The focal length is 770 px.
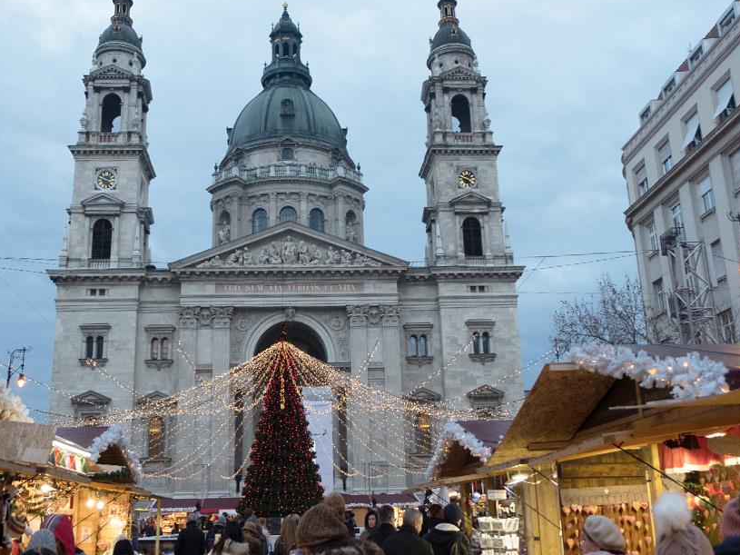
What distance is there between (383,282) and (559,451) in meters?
37.3

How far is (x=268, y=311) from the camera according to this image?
4509 cm

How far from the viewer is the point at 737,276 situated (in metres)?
24.3

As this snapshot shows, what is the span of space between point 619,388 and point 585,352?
1.37m

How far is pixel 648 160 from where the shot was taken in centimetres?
2951

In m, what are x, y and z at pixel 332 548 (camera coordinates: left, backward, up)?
(0.22, -4.47, -1.56)

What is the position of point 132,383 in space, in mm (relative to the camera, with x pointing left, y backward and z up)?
(13416, -42430, -5989)

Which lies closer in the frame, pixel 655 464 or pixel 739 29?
pixel 655 464

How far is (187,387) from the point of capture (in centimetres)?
4272

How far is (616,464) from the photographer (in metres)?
9.65

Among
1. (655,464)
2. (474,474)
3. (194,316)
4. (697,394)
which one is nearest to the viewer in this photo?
(697,394)

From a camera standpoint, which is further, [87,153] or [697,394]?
[87,153]

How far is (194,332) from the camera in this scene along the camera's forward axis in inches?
1719

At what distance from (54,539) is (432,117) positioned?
4786 centimetres

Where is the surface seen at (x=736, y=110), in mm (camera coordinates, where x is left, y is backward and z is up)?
(-10478, -22998, 4822)

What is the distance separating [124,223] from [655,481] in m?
41.2

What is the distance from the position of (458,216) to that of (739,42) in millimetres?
26629

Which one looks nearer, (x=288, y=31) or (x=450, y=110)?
(x=450, y=110)

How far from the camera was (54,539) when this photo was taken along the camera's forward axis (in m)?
5.72

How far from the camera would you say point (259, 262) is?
45.4 m

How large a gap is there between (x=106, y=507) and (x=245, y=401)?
25.1 metres

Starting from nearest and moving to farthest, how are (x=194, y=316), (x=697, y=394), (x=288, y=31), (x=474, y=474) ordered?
1. (x=697, y=394)
2. (x=474, y=474)
3. (x=194, y=316)
4. (x=288, y=31)

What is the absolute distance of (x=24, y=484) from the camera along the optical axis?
1047 cm
